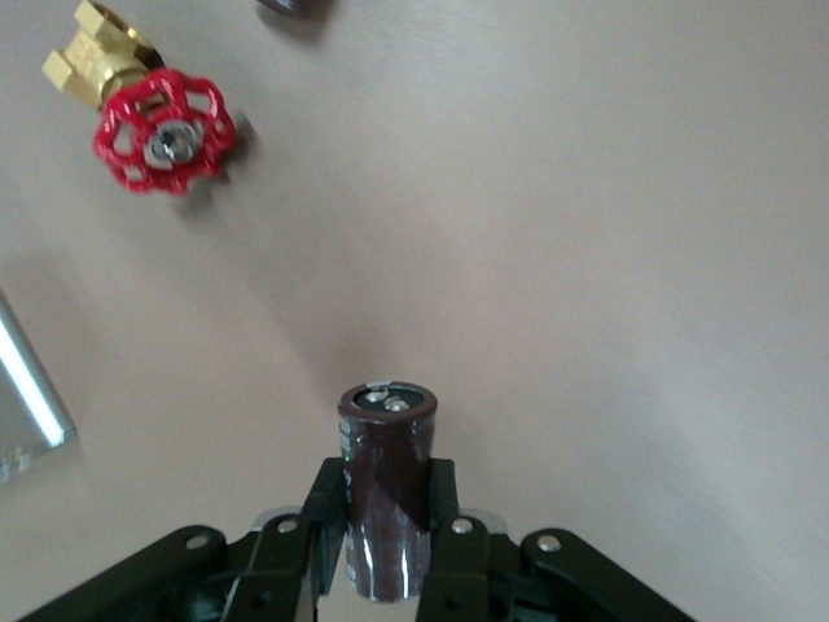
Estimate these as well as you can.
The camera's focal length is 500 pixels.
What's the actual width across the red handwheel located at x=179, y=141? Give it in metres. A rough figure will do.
Approx. 0.05 m.
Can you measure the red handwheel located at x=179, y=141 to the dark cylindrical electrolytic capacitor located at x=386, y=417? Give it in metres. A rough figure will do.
Approx. 0.13 m.
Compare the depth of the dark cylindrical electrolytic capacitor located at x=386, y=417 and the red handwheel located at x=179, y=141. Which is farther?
The red handwheel.
